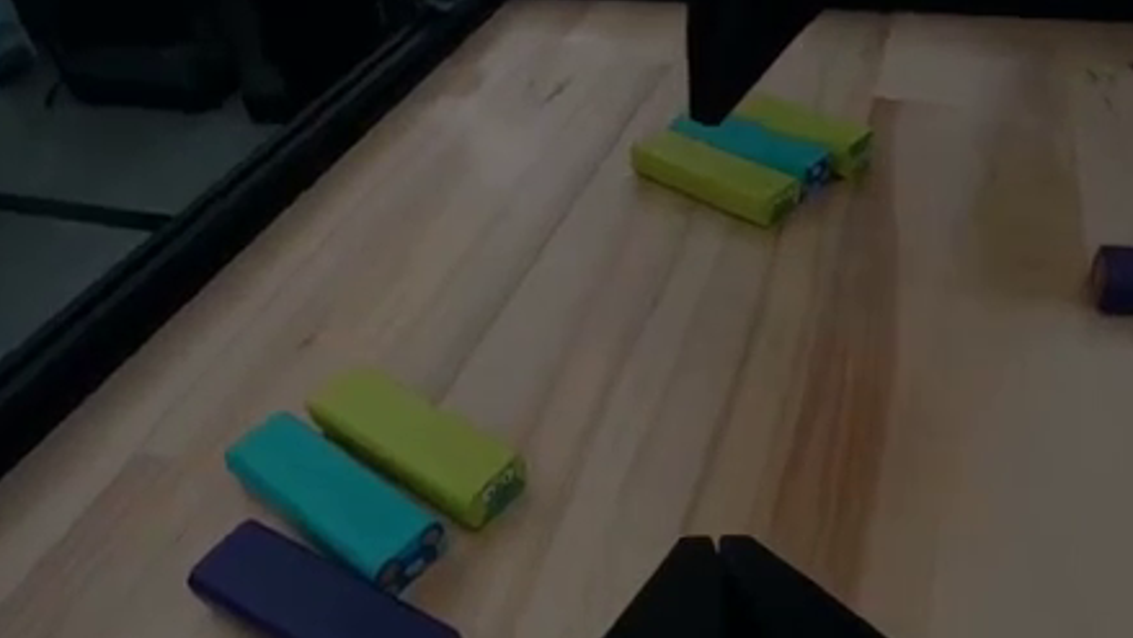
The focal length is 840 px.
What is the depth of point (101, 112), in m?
2.46
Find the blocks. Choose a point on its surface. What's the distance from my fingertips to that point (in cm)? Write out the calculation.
Where the fingertips would meet: pixel (720, 575), depth ≈ 11.0 cm
Blocks: pixel (357, 484), depth ≈ 24.3 cm
Forward = object depth - fingertip depth = 24.3 - 11.0 = 13.3 cm
Right of the fingertips ≈ -9.3 cm
Down from the fingertips ≈ -0.3 cm
Straight-line distance = √(forward² + right² + down²) = √(13.3² + (-9.3)² + (-0.3)²) = 16.2 cm
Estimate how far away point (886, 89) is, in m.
0.42
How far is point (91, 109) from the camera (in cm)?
247.6
